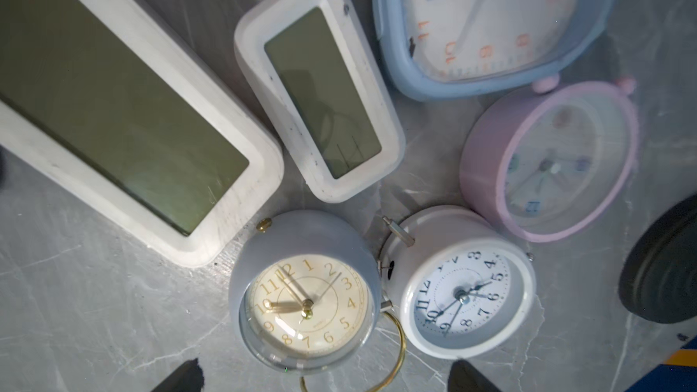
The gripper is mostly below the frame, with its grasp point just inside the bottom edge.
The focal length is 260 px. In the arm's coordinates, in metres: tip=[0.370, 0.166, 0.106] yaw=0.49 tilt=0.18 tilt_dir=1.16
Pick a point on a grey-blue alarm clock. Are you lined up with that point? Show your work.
Grey-blue alarm clock: pixel (307, 296)
Going straight down, the gripper lands at: (314, 294)
Offset right in the image ~ -0.004 m
Offset up in the image ~ -0.001 m
Image right, in the arm's axes = (cos(yaw), sin(yaw)) = (cos(0.49), sin(0.49)) = (0.882, 0.471)
Image up, in the arm's axes = (-sin(yaw), cos(yaw)) = (-0.471, 0.882)
Move = offset right * image right + offset up * image up = -0.004 * (0.882, 0.471) + (-0.001) * (-0.471, 0.882) = (-0.003, -0.003) m
New position = tip + move = (0.370, 0.166) + (-0.003, -0.003) = (0.367, 0.163) m
Distance to move = sqrt((-0.003)**2 + (-0.003)**2) = 0.004 m
Lined up (within 0.02 m)? 0.004 < 0.02, so yes
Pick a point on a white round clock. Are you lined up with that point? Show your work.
White round clock: pixel (460, 290)
Going straight down, the gripper lands at: (314, 294)
Offset right in the image ~ 0.091 m
Offset up in the image ~ -0.009 m
Image right, in the arm's axes = (cos(yaw), sin(yaw)) = (cos(0.49), sin(0.49)) = (0.882, 0.471)
Image up, in the arm's axes = (-sin(yaw), cos(yaw)) = (-0.471, 0.882)
Move = offset right * image right + offset up * image up = 0.091 * (0.882, 0.471) + (-0.009) * (-0.471, 0.882) = (0.085, 0.035) m
New position = tip + move = (0.370, 0.166) + (0.085, 0.035) = (0.455, 0.201) m
Distance to move = sqrt(0.085**2 + 0.035**2) = 0.092 m
Lined up (within 0.02 m)? 0.092 >= 0.02, so no
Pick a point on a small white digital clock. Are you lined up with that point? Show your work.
Small white digital clock: pixel (319, 103)
Going straight down, the gripper lands at: (314, 294)
Offset right in the image ~ 0.004 m
Offset up in the image ~ 0.088 m
Image right, in the arm's axes = (cos(yaw), sin(yaw)) = (cos(0.49), sin(0.49)) = (0.882, 0.471)
Image up, in the arm's axes = (-sin(yaw), cos(yaw)) = (-0.471, 0.882)
Move = offset right * image right + offset up * image up = 0.004 * (0.882, 0.471) + 0.088 * (-0.471, 0.882) = (-0.038, 0.079) m
New position = tip + move = (0.370, 0.166) + (-0.038, 0.079) = (0.332, 0.245) m
Distance to move = sqrt((-0.038)**2 + 0.079**2) = 0.088 m
Lined up (within 0.02 m)? 0.088 >= 0.02, so no
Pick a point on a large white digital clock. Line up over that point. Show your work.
Large white digital clock: pixel (114, 118)
Going straight down, the gripper lands at: (314, 294)
Offset right in the image ~ -0.076 m
Offset up in the image ~ 0.081 m
Image right, in the arm's axes = (cos(yaw), sin(yaw)) = (cos(0.49), sin(0.49)) = (0.882, 0.471)
Image up, in the arm's axes = (-sin(yaw), cos(yaw)) = (-0.471, 0.882)
Move = offset right * image right + offset up * image up = -0.076 * (0.882, 0.471) + 0.081 * (-0.471, 0.882) = (-0.105, 0.036) m
New position = tip + move = (0.370, 0.166) + (-0.105, 0.036) = (0.265, 0.202) m
Distance to move = sqrt((-0.105)**2 + 0.036**2) = 0.111 m
Lined up to begin with (within 0.02 m)? 0.111 >= 0.02, so no
